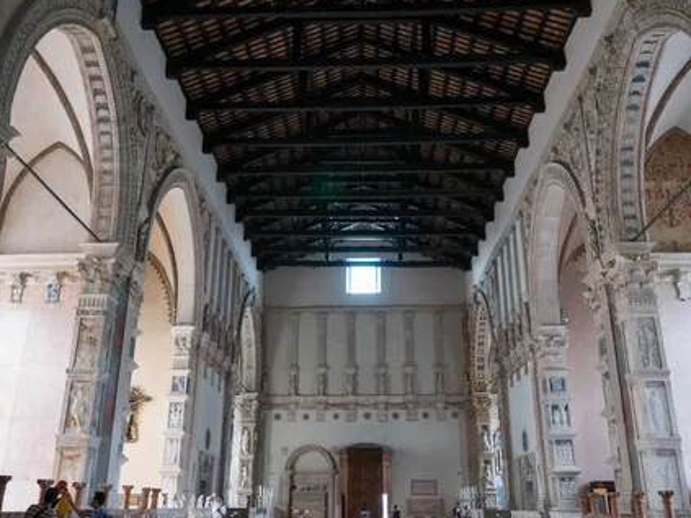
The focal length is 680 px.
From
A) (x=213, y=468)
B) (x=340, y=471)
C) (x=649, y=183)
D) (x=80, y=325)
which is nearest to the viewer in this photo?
(x=80, y=325)

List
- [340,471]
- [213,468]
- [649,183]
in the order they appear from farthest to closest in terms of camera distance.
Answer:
[340,471]
[213,468]
[649,183]

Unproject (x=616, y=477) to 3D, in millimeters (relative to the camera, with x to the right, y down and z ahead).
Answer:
(4482, 3611, 11441)

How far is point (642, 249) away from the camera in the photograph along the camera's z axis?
1090 centimetres

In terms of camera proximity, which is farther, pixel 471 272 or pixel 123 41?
pixel 471 272

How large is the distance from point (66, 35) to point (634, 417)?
10556 millimetres

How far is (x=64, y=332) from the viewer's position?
12808mm

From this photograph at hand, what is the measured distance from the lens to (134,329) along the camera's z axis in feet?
40.5

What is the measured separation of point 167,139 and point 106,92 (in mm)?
2782

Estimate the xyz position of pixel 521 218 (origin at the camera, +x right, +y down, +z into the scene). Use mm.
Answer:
(4497, -1046, 17372)

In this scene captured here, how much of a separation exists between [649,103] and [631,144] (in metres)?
0.72

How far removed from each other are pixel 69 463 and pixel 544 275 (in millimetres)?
10924

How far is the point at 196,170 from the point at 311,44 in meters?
4.06

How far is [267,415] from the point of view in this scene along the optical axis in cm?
2584

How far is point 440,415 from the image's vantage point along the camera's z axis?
2563 cm

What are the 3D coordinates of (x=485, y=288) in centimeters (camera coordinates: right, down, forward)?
(459, 95, 2235)

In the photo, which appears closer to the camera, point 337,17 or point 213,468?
point 337,17

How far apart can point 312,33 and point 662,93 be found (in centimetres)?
749

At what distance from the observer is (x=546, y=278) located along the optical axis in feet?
53.0

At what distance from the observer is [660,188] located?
533 inches

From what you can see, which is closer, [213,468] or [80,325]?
[80,325]

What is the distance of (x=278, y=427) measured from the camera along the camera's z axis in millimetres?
25782

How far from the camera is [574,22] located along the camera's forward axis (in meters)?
12.8
